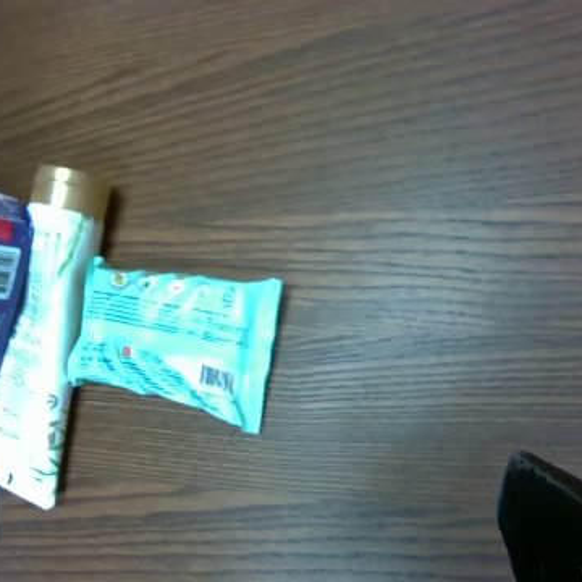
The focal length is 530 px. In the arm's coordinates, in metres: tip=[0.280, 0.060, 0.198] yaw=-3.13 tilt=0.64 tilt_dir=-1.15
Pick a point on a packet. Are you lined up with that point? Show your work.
Packet: pixel (175, 341)
Going straight down, the gripper lands at: (352, 407)
Offset right in the picture ≈ -0.099 m
Offset up in the picture ≈ 0.035 m
Picture right, in the arm's axes = (cos(yaw), sin(yaw)) = (cos(-3.13), sin(-3.13)) = (-1.000, -0.012)
Picture up, in the arm's axes = (-sin(yaw), cos(yaw)) = (0.012, -1.000)
Move = offset right · picture right + offset up · picture up = -0.099 · (-1.000, -0.012) + 0.035 · (0.012, -1.000) = (0.099, -0.034) m
New position = tip + move = (0.280, 0.060) + (0.099, -0.034) = (0.379, 0.026) m
Length of the move = √(0.099² + (-0.034)²) = 0.105 m
Lined up (within 0.02 m)? 0.105 ≥ 0.02, so no
